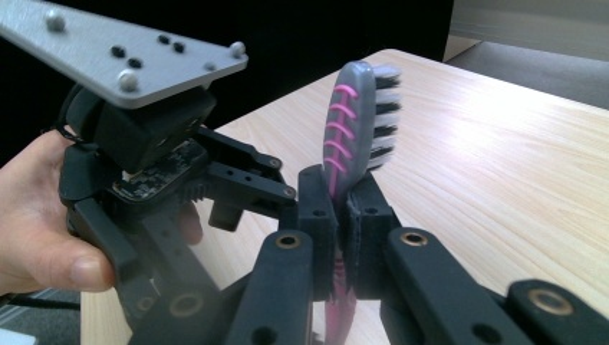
Prompt: how far behind point x=355, y=72, depth-wise, is point x=63, y=321? Roughly is fine. Use a full sentence.
Response: Behind point x=355, y=72, at a greater camera distance, sits point x=63, y=321, by 108cm.

Prompt: Please give distance of point x=355, y=72 from point x=553, y=230. Roughly is fine. Use a full sentence.
Response: From point x=355, y=72 to point x=553, y=230 it is 29cm.

Prompt: Depth of point x=553, y=230 from the viewer? Roughly is fine. Use a full sentence.
Response: The range from the camera to point x=553, y=230 is 27cm.

Prompt: Does point x=46, y=325 fall at a range of less than 86cm from the camera?
Response: no

Prompt: Compute the depth of point x=168, y=204 in camera coordinates. Roughly is fine. Use a full sentence.
Response: From the viewpoint of this photo, point x=168, y=204 is 15cm away.

